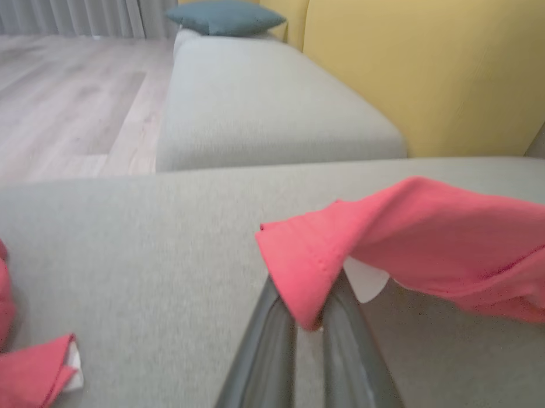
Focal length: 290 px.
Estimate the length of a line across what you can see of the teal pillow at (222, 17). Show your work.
Actual size ≈ 61.5 cm
Edge pixels: (168, 17), (283, 17)
Apparent size = 283 - 168 = 115 px
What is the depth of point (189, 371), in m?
0.190
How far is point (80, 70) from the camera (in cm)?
188.3
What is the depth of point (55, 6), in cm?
258.5
